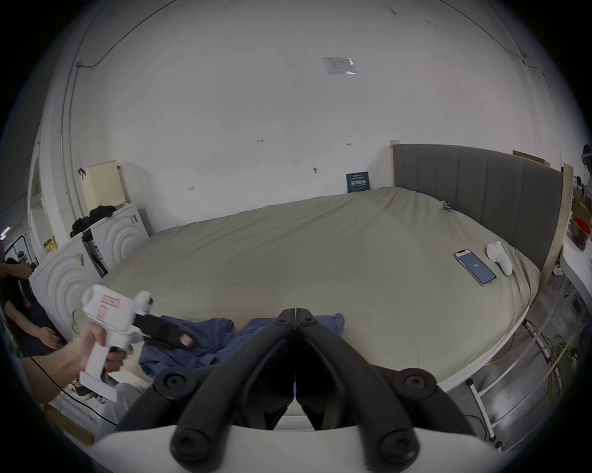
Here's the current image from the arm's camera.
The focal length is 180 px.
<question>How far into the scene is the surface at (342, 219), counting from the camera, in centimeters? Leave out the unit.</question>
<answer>72.7</answer>
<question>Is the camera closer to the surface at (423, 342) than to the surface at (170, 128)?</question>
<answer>Yep.</answer>
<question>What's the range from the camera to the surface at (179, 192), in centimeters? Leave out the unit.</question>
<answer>122.8</answer>
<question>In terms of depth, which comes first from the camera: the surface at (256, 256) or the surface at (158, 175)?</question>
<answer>surface at (256, 256)</answer>
